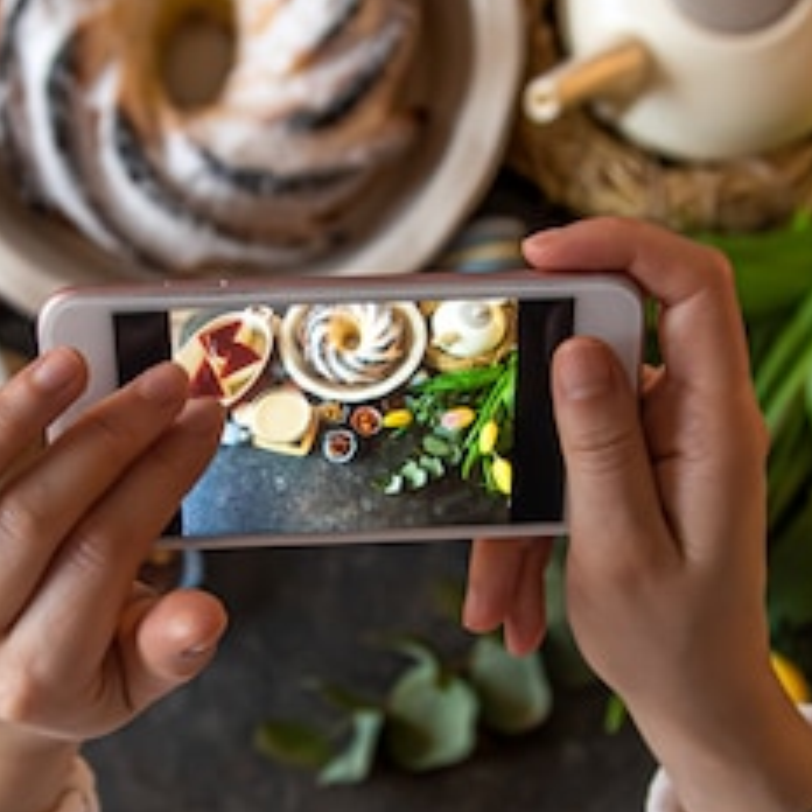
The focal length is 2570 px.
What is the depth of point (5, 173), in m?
0.78
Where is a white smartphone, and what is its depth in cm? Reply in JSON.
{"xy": [358, 393], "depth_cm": 59.8}
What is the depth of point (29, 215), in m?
0.78
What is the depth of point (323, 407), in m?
0.60
